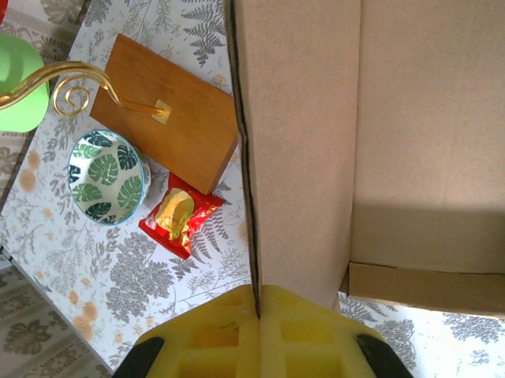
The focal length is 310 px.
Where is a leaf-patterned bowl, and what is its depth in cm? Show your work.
Pixel: (109, 173)
Opposite edges: (73, 149), (138, 205)
Apparent span = sqrt((138 - 73)^2 + (205 - 149)^2) = 86 px
Physical span ≈ 11.0 cm
Depth = focal length * physical span / apparent span = 310 * 11.0 / 86 = 39.7 cm
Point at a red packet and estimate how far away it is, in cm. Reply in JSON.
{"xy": [186, 208], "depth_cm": 38.9}
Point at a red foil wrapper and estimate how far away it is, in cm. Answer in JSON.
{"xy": [207, 204], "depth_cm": 38.3}
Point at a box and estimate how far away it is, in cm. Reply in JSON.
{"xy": [371, 100], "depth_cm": 26.9}
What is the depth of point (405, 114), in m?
0.264
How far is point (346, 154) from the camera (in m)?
0.253
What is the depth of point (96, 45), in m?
0.432
